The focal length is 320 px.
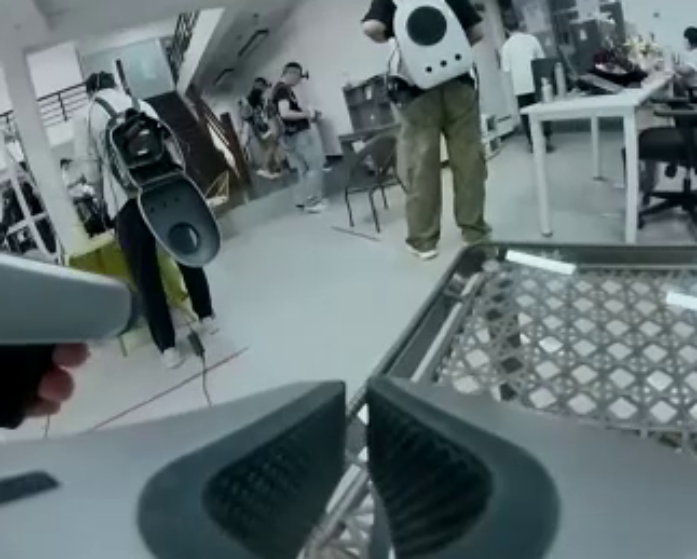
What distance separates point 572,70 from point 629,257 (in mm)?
1733

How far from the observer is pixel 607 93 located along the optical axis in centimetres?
128.1

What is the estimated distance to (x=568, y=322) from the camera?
0.375 m

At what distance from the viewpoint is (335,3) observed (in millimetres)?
3030

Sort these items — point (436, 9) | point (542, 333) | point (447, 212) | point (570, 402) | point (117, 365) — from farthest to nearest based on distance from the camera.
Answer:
point (447, 212)
point (117, 365)
point (436, 9)
point (542, 333)
point (570, 402)

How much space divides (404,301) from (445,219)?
3.372 ft

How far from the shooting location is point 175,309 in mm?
2158

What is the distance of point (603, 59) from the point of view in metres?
1.768

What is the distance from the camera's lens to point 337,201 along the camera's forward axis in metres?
3.653

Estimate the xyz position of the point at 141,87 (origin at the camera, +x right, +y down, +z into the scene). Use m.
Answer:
(-4.948, -4.326, 6.001)

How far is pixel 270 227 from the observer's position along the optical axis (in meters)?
3.450

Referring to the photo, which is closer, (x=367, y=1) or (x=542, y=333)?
(x=542, y=333)

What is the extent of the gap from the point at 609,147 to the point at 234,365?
13.031ft

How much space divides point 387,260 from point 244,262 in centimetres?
132.3

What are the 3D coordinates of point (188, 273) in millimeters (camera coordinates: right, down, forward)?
(-914, -16, 1769)

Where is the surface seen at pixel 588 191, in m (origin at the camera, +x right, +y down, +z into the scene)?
(1.813, -0.600, 2.064)

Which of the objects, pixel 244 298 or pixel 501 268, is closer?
pixel 501 268

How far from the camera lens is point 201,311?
1.864 m

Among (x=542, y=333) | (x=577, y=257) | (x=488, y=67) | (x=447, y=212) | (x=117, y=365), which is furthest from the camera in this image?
(x=488, y=67)

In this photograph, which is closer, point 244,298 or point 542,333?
point 542,333

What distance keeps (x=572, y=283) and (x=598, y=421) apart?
0.765 feet

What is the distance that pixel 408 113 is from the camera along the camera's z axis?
59.79 inches

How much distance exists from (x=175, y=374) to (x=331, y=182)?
2843mm
